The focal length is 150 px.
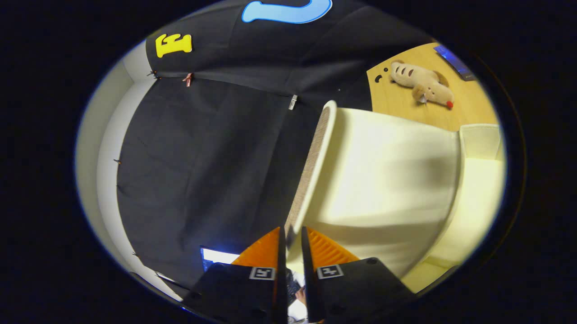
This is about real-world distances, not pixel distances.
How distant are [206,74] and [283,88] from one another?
1.712ft

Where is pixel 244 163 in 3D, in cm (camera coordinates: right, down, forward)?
(-24.9, -2.6, 75.2)

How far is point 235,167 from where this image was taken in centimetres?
74.0

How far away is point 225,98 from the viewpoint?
714mm

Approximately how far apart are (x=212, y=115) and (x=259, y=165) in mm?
429

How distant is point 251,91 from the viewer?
2.441 ft

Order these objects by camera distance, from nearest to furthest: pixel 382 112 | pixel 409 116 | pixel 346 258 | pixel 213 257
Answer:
pixel 346 258
pixel 409 116
pixel 382 112
pixel 213 257

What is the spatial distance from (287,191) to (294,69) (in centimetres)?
75.9

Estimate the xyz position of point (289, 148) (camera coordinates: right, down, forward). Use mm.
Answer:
(-14, -119, 796)

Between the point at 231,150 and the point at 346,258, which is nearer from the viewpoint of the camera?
the point at 346,258

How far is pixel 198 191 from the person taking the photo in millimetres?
686

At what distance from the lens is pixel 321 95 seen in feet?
2.478

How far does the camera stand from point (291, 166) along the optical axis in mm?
796

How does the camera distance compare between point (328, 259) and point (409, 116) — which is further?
point (409, 116)

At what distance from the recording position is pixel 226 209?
28.42 inches

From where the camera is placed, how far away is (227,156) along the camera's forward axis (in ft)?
2.397

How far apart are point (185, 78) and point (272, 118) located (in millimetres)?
719

